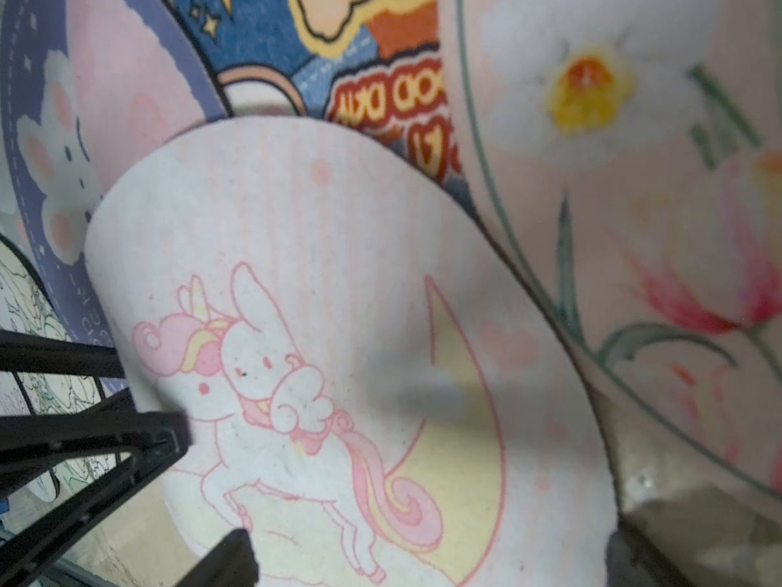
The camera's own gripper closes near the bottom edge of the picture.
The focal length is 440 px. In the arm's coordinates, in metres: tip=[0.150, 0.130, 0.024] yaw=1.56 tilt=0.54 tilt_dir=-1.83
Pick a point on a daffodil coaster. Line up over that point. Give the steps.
Daffodil coaster: pixel (759, 209)
Going straight down, the gripper lands at: (477, 496)
Offset right in the image: about 0.045 m
Offset up in the image: about 0.071 m
Image right, in the arm's axes = (cos(yaw), sin(yaw)) = (cos(1.56), sin(1.56)) = (0.011, 1.000)
Image up, in the arm's axes = (-sin(yaw), cos(yaw)) = (-1.000, 0.011)
Move = offset right * image right + offset up * image up = 0.045 * (0.011, 1.000) + 0.071 * (-1.000, 0.011) = (-0.071, 0.046) m
Goal = tip + move = (0.150, 0.130) + (-0.071, 0.046) = (0.079, 0.176) m
Length of the move = sqrt((-0.071)^2 + 0.046^2) = 0.085 m
Lined up before moving (within 0.02 m)? 0.085 >= 0.02, so no
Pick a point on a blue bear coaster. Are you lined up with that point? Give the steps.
Blue bear coaster: pixel (249, 16)
Going straight down, the gripper lands at: (477, 496)
Offset right in the image: about -0.064 m
Offset up in the image: about 0.108 m
Image right, in the arm's axes = (cos(yaw), sin(yaw)) = (cos(1.56), sin(1.56)) = (0.011, 1.000)
Image up, in the arm's axes = (-sin(yaw), cos(yaw)) = (-1.000, 0.011)
Move = offset right * image right + offset up * image up = -0.064 * (0.011, 1.000) + 0.108 * (-1.000, 0.011) = (-0.109, -0.063) m
Goal = tip + move = (0.150, 0.130) + (-0.109, -0.063) = (0.041, 0.067) m
Length of the move = sqrt((-0.109)^2 + (-0.063)^2) = 0.126 m
Lined up (within 0.02 m)? 0.126 >= 0.02, so no
